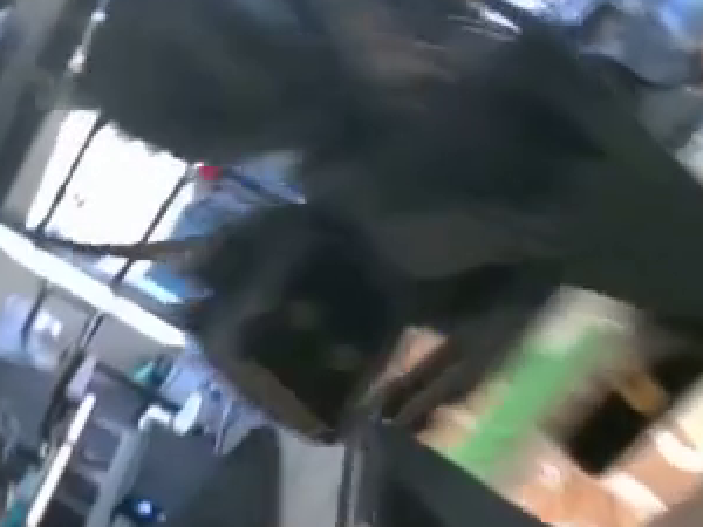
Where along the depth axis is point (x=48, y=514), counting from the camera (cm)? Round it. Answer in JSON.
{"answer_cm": 339}
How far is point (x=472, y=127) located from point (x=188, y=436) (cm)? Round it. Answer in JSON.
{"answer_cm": 394}
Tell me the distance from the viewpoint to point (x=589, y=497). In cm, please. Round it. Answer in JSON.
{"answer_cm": 50}
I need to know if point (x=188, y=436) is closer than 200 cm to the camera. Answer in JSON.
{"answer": false}
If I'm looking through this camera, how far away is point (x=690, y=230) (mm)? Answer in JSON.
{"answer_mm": 139}
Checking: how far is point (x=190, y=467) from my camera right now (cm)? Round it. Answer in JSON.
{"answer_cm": 376}
